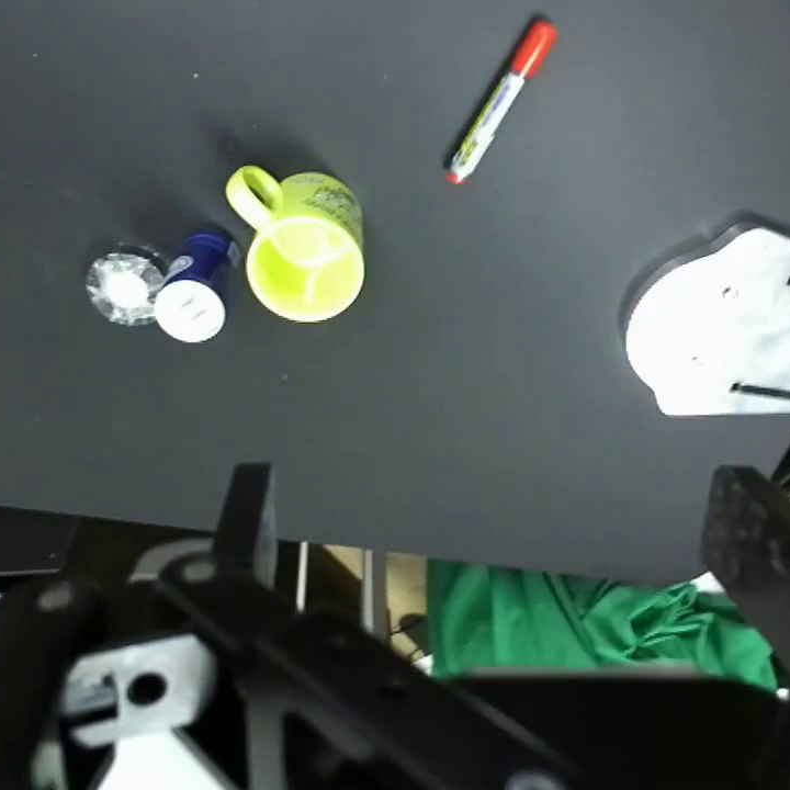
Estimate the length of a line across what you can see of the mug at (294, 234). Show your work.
Physical size ≈ 11.8 cm
Edge pixels: (292, 176), (298, 321)
Size in pixels = √((298 − 292)² + (321 − 176)²) = 145 px
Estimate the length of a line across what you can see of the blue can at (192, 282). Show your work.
Physical size ≈ 4.6 cm
Edge pixels: (167, 274), (225, 293)
Size in pixels = √((225 − 167)² + (293 − 274)²) = 61 px
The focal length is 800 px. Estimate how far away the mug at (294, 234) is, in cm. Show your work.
Depth = focal length × physical size ÷ size in pixels = 800 × 11.8 ÷ 145 = 65.1 cm
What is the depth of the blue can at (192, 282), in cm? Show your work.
Depth = focal length × physical size ÷ size in pixels = 800 × 4.6 ÷ 61 = 60.3 cm
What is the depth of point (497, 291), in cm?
71.8
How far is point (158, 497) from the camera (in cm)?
87.2
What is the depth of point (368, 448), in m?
0.824
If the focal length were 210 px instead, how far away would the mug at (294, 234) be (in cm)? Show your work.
Depth = focal length × physical size ÷ size in pixels = 210 × 11.8 ÷ 145 = 17.1 cm
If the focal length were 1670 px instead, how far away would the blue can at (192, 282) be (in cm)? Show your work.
Depth = focal length × physical size ÷ size in pixels = 1670 × 4.6 ÷ 61 = 125.9 cm
